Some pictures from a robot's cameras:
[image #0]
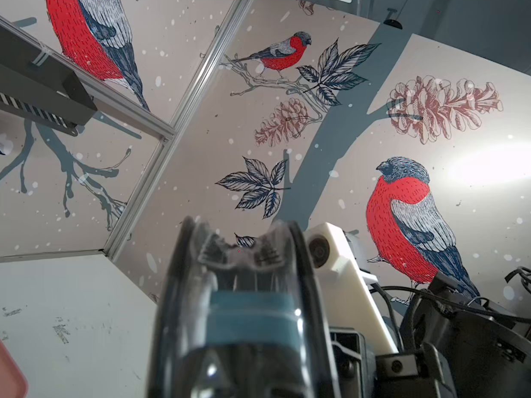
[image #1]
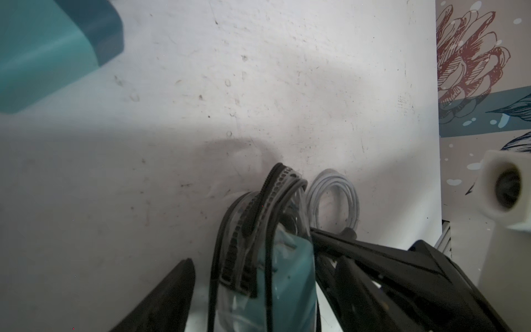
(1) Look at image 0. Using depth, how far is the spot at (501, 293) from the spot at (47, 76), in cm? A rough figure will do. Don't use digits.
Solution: one hundred two centimetres
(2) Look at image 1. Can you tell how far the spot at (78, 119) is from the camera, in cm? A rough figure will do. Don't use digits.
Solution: seven centimetres
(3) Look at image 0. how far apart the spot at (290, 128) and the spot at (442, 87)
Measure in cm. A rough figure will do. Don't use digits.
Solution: thirty-eight centimetres
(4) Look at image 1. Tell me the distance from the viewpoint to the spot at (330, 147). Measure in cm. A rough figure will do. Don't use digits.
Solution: eighteen centimetres
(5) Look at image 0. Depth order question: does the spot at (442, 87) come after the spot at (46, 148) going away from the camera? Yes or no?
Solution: yes
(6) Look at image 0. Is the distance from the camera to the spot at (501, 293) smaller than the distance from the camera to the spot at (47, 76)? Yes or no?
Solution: no
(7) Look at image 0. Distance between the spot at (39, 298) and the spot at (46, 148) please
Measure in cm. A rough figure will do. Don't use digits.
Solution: thirty centimetres
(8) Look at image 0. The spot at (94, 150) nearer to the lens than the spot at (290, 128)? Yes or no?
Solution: yes
